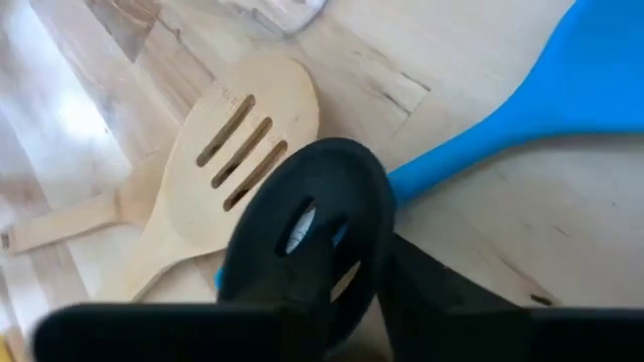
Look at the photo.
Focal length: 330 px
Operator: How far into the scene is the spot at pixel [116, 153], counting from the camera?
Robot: about 8.1 in
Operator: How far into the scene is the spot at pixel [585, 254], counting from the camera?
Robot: about 3.6 in
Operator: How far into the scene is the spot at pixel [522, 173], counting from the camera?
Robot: about 3.9 in
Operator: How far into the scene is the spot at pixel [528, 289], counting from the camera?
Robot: about 3.8 in
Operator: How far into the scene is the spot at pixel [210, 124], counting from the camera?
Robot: about 5.6 in
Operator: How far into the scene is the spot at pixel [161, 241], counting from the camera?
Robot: about 6.2 in
